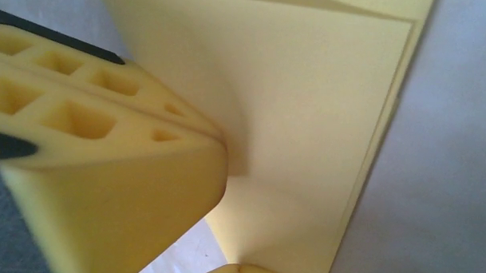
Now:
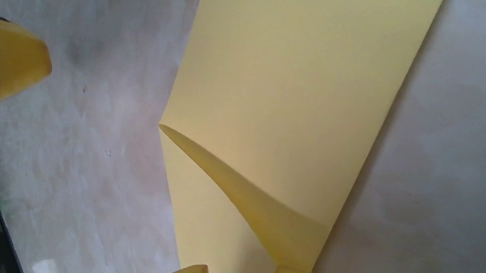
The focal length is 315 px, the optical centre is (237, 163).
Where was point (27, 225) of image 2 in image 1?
hidden
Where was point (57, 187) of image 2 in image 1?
hidden
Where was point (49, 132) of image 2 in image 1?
hidden
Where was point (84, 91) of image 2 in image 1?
out of view
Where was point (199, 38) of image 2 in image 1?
out of view
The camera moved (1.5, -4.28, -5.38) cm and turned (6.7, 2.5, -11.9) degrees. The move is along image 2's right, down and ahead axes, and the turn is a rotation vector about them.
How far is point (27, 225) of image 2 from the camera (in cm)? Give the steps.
Match in image 1: hidden, so can't triangulate
Depth ≈ 28.8 cm
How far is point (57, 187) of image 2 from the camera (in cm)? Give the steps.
Match in image 1: hidden, so can't triangulate
Depth ≈ 24.3 cm
